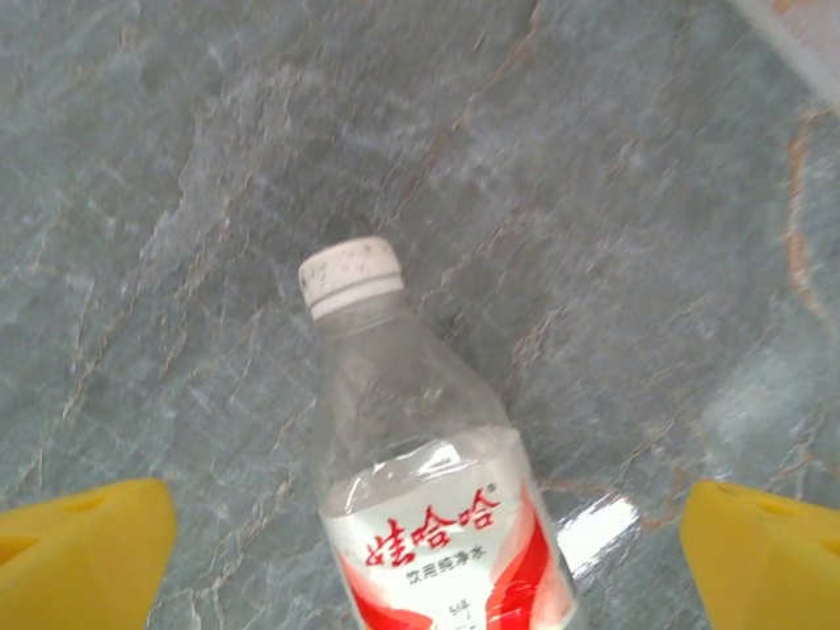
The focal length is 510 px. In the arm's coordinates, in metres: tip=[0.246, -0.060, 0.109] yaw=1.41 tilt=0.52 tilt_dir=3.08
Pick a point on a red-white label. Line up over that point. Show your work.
Red-white label: pixel (440, 525)
Spot straight below the gripper: (435, 455)
Error right in the picture ~ 0.001 m
Error up in the picture ~ -0.017 m
Picture right, in the arm's axes = (cos(yaw), sin(yaw)) = (cos(1.41), sin(1.41)) = (0.160, 0.987)
Picture up, in the arm's axes = (-sin(yaw), cos(yaw)) = (-0.987, 0.160)
Move = error right * picture right + error up * picture up = 0.001 * (0.160, 0.987) + (-0.017) * (-0.987, 0.160) = (0.017, -0.002) m
Target = tip + move = (0.246, -0.060) + (0.017, -0.002) = (0.263, -0.062) m
Distance to move = sqrt(0.017**2 + (-0.002)**2) = 0.017 m
Already lined up (within 0.02 m)? 0.017 < 0.02, so yes
